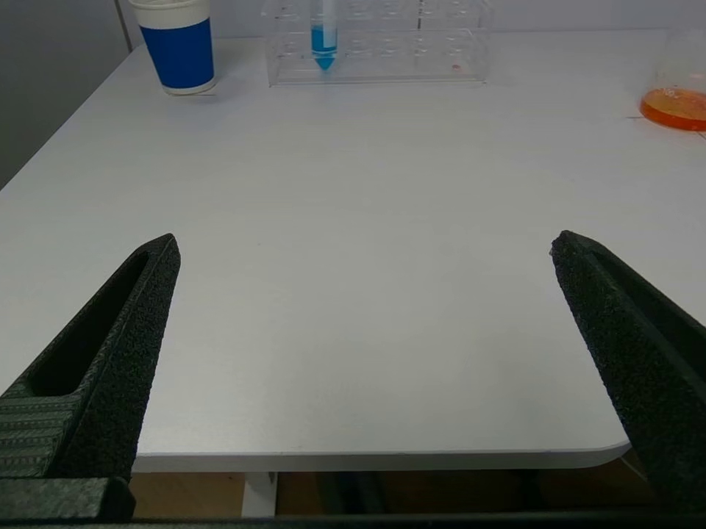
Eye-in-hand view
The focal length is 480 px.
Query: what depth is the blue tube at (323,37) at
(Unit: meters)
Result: 0.505 meters.
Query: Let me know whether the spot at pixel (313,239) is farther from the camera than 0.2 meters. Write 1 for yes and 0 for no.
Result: 1
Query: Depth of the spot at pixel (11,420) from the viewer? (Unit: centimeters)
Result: 6.8 centimeters.
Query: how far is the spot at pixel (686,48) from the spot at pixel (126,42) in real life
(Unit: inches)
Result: 27.9 inches.
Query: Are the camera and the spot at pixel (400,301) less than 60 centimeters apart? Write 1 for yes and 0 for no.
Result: 1
